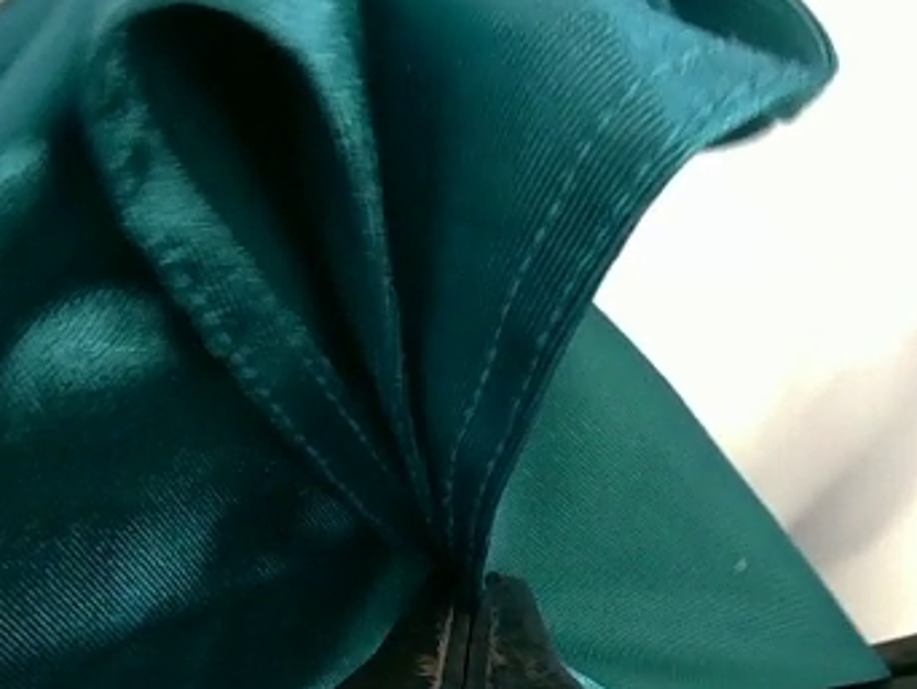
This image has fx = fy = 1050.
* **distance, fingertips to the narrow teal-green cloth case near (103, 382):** 60 mm
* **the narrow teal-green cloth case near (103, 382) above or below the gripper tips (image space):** above
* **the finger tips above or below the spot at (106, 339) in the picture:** below
